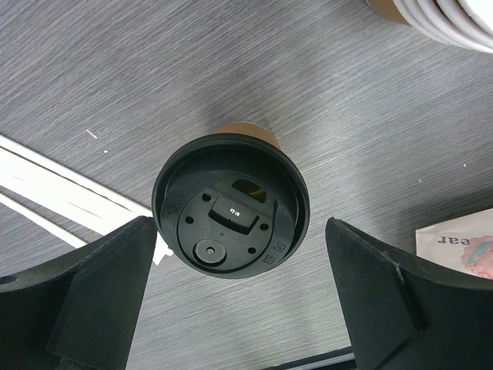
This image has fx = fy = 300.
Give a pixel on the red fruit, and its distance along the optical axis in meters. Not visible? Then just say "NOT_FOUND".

NOT_FOUND

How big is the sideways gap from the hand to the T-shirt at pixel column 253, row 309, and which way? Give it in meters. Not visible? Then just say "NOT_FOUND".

NOT_FOUND

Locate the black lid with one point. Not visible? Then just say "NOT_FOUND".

column 231, row 204

